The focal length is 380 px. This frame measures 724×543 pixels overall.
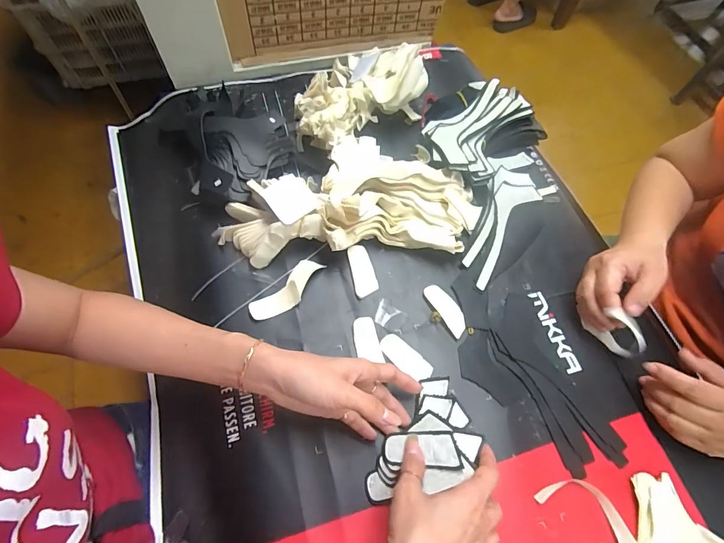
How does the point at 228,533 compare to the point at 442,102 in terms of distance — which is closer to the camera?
the point at 228,533

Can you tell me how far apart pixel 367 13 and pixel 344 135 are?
0.255 meters

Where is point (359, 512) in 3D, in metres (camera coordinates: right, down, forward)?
(-0.002, 0.227, 0.359)

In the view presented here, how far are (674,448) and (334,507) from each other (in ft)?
1.182

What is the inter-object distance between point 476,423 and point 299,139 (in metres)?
0.427

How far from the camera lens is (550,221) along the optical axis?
0.522m

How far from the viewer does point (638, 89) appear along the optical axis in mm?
1444

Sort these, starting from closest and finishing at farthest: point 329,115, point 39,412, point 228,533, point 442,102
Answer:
point 39,412 → point 228,533 → point 329,115 → point 442,102

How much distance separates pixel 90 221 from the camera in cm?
126.9

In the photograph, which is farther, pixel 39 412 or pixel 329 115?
pixel 329 115

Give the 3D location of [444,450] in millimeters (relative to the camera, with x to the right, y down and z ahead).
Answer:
(79, 171, 363)

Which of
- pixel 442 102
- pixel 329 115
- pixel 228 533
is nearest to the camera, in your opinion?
pixel 228 533

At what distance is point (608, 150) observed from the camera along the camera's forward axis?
4.849 ft

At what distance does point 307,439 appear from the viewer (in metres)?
0.385

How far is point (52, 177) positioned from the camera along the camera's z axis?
1.325 metres

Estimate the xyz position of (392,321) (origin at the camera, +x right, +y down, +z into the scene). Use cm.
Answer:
(3.6, 5.8, 44.5)

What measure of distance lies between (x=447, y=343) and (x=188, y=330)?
275mm

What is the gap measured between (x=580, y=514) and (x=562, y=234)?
0.327m

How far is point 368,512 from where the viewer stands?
36.0cm

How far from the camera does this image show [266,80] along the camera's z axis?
616 millimetres

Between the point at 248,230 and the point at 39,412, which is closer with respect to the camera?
the point at 39,412

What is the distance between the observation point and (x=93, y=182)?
132.0cm

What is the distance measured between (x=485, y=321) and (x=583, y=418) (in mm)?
141
